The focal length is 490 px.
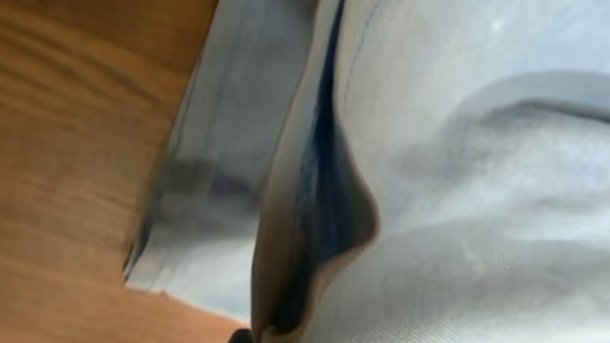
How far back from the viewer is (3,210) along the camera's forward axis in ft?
0.570

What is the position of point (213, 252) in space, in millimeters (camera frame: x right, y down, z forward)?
(-36, 31, 188)

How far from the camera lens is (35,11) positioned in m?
0.145

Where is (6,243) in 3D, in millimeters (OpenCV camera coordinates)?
(-115, 28, 180)

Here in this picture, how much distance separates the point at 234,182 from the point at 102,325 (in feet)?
0.300

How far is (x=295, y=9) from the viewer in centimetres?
15.3

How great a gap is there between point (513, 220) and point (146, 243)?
0.142m

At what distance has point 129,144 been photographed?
0.549ft

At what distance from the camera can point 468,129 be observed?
6.93 inches

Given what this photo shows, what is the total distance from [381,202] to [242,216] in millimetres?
52

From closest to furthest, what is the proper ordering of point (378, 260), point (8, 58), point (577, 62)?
point (8, 58)
point (577, 62)
point (378, 260)

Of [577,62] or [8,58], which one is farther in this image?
[577,62]

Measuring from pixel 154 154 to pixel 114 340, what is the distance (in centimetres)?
9.3

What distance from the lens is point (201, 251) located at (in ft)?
0.616

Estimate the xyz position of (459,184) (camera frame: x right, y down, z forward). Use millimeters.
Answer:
(56, 5, 184)

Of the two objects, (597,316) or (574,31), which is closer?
(574,31)

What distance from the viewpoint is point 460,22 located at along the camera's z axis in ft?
0.522

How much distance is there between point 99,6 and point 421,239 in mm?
140

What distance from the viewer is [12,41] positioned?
148 millimetres

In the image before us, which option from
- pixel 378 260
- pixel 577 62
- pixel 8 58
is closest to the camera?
pixel 8 58

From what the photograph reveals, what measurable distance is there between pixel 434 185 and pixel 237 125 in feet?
0.246

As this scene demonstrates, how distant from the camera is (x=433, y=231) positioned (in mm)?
194

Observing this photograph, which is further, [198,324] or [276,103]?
[198,324]
